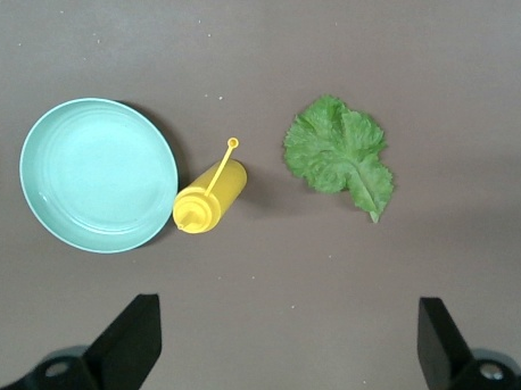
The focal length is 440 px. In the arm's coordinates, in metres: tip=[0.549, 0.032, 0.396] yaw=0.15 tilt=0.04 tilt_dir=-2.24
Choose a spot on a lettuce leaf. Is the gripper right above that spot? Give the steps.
Lettuce leaf: pixel (333, 142)
Where the gripper would land: (319, 151)
Error right in the picture ≈ 0.018 m
Error up in the picture ≈ 0.010 m
Picture right, in the arm's axes = (cos(yaw), sin(yaw)) = (cos(0.15), sin(0.15)) = (0.989, 0.149)
Picture up, in the arm's axes = (-sin(yaw), cos(yaw)) = (-0.149, 0.989)
Move = error right × picture right + error up × picture up = 0.018 × (0.989, 0.149) + 0.010 × (-0.149, 0.989) = (0.016, 0.013) m
New position = tip + move = (0.549, 0.032) + (0.016, 0.013) = (0.565, 0.045) m
Distance to move = √(0.016² + 0.013²) = 0.021 m
Lined up (within 0.02 m)? 0.021 ≥ 0.02, so no
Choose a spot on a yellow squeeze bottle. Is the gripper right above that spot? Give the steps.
Yellow squeeze bottle: pixel (204, 201)
Where the gripper would land: (319, 151)
Error right in the picture ≈ -0.105 m
Error up in the picture ≈ -0.026 m
Picture right, in the arm's axes = (cos(yaw), sin(yaw)) = (cos(0.15), sin(0.15)) = (0.989, 0.149)
Picture up, in the arm's axes = (-sin(yaw), cos(yaw)) = (-0.149, 0.989)
Move = error right × picture right + error up × picture up = -0.105 × (0.989, 0.149) + (-0.026) × (-0.149, 0.989) = (-0.100, -0.041) m
New position = tip + move = (0.549, 0.032) + (-0.100, -0.041) = (0.449, -0.009) m
Distance to move = √((-0.100)² + (-0.041)²) = 0.108 m
Lined up (within 0.02 m)? 0.108 ≥ 0.02, so no
